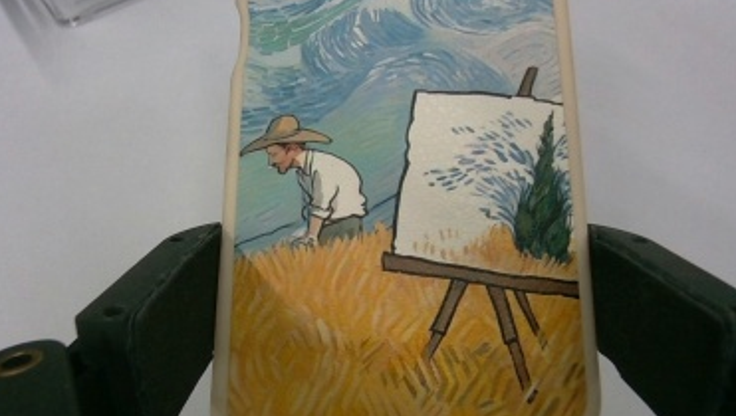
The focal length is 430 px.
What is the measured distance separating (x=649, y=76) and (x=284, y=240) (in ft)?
0.65

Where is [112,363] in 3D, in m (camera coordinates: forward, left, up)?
(0.058, 0.035, -0.021)

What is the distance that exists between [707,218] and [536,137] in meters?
0.12

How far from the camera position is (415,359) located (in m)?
0.07

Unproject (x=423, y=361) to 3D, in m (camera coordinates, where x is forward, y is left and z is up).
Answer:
(0.075, -0.010, -0.027)

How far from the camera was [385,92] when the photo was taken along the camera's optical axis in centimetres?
8.7

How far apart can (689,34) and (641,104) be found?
0.06 meters

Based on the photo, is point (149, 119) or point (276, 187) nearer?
point (276, 187)

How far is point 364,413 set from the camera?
0.244ft

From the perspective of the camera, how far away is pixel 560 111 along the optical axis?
0.09 metres

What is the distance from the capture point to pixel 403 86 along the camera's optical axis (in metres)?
0.09

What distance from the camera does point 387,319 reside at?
0.08 metres

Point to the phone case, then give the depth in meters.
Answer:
[389,280], 0.077 meters

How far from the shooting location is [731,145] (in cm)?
17.7

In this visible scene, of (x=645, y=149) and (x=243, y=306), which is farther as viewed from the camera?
(x=645, y=149)

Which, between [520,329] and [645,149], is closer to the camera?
[520,329]

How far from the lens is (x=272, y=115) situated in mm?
88

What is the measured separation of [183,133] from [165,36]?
72 millimetres
